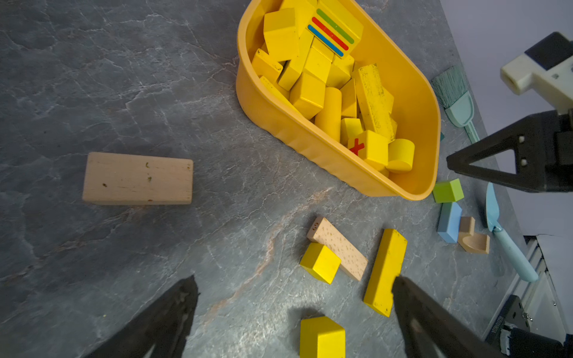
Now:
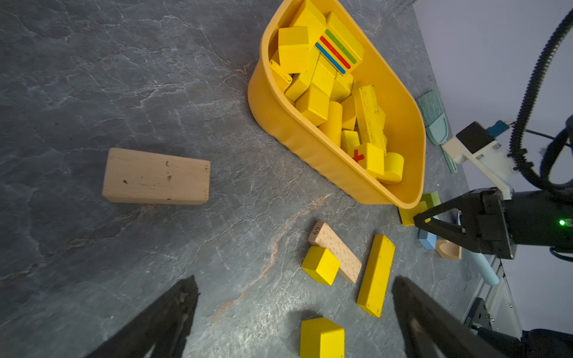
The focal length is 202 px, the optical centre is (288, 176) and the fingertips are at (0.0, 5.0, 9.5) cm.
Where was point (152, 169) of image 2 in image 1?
[131, 172]
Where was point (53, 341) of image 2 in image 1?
[50, 338]
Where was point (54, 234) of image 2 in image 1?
[47, 237]
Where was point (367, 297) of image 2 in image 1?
[374, 295]
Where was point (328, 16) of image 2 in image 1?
out of view
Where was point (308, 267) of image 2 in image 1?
[306, 265]
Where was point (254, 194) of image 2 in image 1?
[246, 191]
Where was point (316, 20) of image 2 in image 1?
[304, 0]
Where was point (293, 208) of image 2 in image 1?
[290, 204]
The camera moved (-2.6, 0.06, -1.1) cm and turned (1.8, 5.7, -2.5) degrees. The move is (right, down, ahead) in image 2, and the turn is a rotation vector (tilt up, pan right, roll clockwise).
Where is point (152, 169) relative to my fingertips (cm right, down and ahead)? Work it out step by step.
Same point in image 1: (131, 172)
Lens distortion: small
With the camera's turn undone = (131, 172) rotated by (-1.8, -5.7, 2.5) degrees = (96, 170)
Shift in x = 96 - 152 = -56 px
Pixels from centre = 96 - 288 = -192 px
Depth = (focal length * move right - pixels from centre * move ahead) / shift = (202 * (-2.6) - (-192) * (-1.1)) / (-56) = (-525.2 - 211.2) / (-56) = -736.4 / (-56) = 13.2 cm
Right of the camera = (x - centre x) * depth / focal length = (152 - 288) * 13.2 / 202 = -8.9 cm
Down from the camera = (y - centre y) * depth / focal length = (169 - 176) * 13.2 / 202 = -0.5 cm
Offset = (right, down, depth) - fingertips = (-8.9, -0.5, 13.2) - (0.0, 5.0, 9.5) = (-8.9, -5.5, 3.7) cm
Between the fingers? no
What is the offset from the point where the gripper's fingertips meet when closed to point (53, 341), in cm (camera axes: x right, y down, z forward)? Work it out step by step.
Same point in image 1: (50, 338)
Lens distortion: small
With the camera's turn undone = (50, 338) rotated by (-1.8, -5.7, 2.5) degrees = (-22, 360)
Shift in x = -22 - 53 = -75 px
Pixels from centre = -22 - 288 = -310 px
Depth = (focal length * move right - pixels from centre * move ahead) / shift = (202 * (-2.6) - (-310) * (-1.1)) / (-75) = (-525.2 - 341) / (-75) = -866.2 / (-75) = 11.5 cm
Right of the camera ≈ -13.5 cm
Down from the camera ≈ 8.8 cm
Offset = (right, down, depth) - fingertips = (-13.5, 8.8, 11.5) - (0.0, 5.0, 9.5) = (-13.5, 3.8, 2.0) cm
Between the fingers? no
